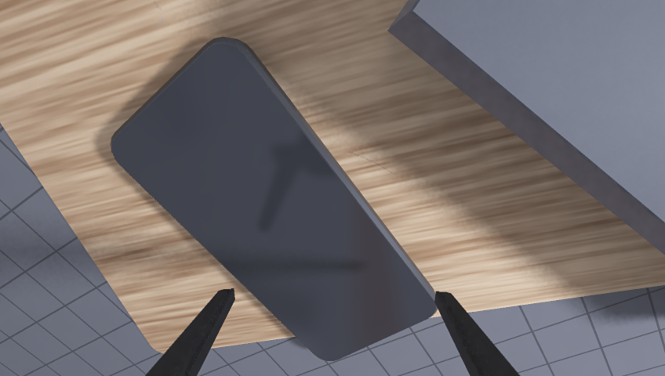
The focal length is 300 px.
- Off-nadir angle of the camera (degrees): 23
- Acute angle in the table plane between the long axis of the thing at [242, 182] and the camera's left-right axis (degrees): 53
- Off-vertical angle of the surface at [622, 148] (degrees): 90
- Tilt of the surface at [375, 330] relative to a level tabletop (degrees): 0
